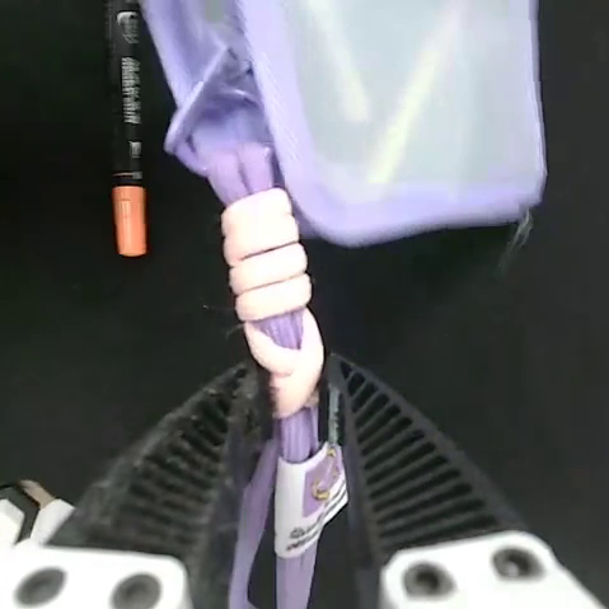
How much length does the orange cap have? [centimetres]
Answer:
Approx. 2.6 centimetres.
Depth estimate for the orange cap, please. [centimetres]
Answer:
Approx. 21.6 centimetres.
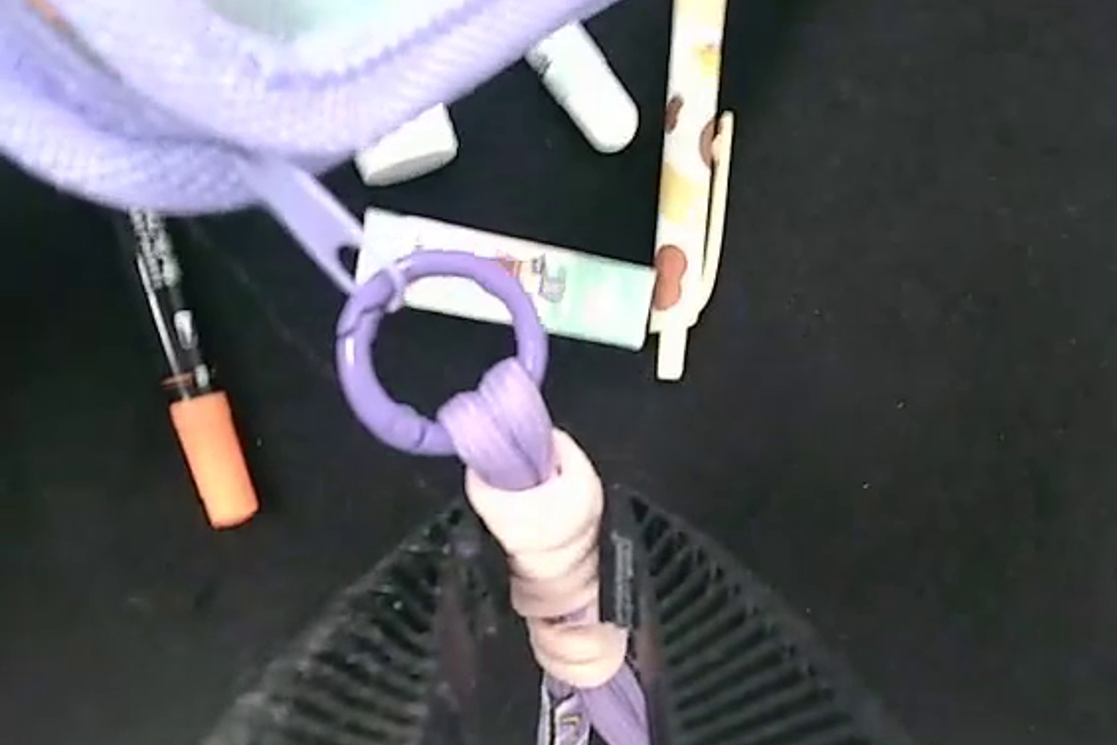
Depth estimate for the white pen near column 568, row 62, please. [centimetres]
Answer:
Approx. 18.9 centimetres.
